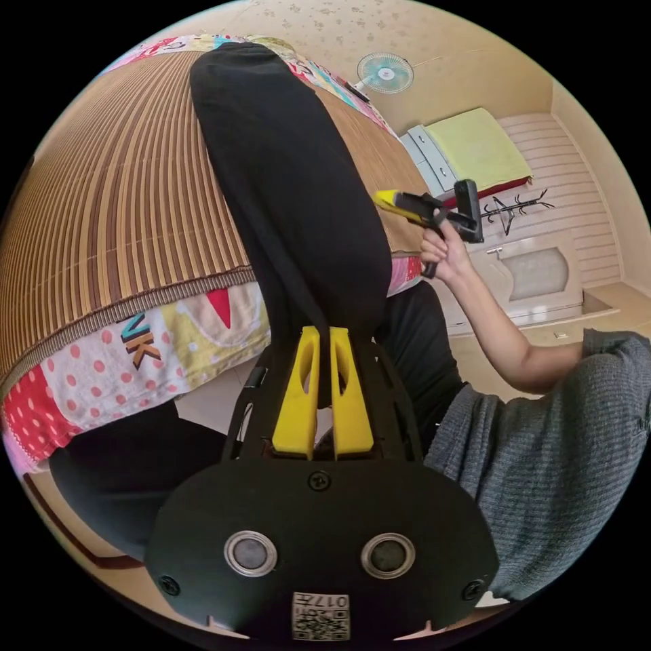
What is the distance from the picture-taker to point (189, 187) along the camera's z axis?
4.57 inches

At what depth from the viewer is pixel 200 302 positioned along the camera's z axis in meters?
0.128

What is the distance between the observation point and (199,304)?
0.128 m

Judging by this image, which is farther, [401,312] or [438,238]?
[401,312]

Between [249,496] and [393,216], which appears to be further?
[393,216]

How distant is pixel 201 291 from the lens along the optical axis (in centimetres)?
12.6

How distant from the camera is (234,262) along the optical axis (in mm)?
145

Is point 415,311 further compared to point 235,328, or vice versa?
point 415,311

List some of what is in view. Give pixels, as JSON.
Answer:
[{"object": "striped bamboo mat", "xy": [115, 203]}, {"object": "cabinet", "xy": [468, 146]}, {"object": "bright cartoon sheet", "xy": [149, 346]}, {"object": "black long pants", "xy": [291, 190]}, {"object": "fan", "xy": [385, 71]}]

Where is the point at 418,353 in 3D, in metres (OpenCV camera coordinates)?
(0.225, 0.053, 0.452)

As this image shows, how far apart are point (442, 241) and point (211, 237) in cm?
33.4

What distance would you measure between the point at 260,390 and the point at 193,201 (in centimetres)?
17.3

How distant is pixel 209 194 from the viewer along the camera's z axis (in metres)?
0.130

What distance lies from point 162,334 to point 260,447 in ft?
0.387

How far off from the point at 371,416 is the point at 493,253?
251.8 cm

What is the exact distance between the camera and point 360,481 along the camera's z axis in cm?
4.6

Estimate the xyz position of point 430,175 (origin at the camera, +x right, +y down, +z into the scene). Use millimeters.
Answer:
(993, -1544, 1334)

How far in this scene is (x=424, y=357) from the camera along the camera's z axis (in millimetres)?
443
